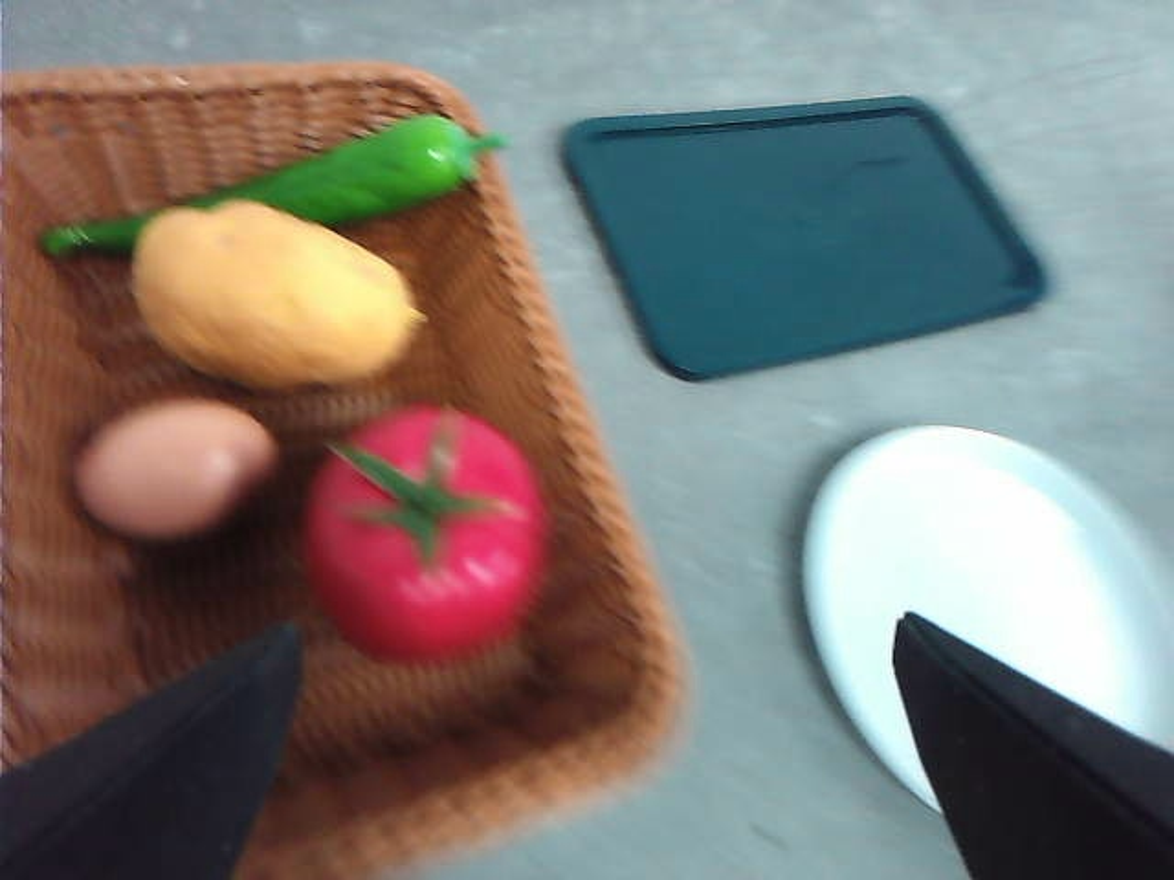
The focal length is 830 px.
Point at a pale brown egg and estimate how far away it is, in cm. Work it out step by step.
Position in the image: (175, 468)
Edge pixels: (152, 406), (202, 530)
Apparent size = √((202 − 152)² + (530 − 406)²) = 134 px
Real size ≈ 4.4 cm
Depth = focal length × real size ÷ apparent size = 830 × 4.4 ÷ 134 = 27.3 cm
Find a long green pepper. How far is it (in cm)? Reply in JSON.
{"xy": [314, 189], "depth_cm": 33.1}
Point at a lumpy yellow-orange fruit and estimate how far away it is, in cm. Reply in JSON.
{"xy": [272, 299], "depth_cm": 28.6}
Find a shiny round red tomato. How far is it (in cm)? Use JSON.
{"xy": [426, 532], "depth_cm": 25.0}
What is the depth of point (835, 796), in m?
0.328
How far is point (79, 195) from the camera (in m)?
0.328
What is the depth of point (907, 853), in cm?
32.5
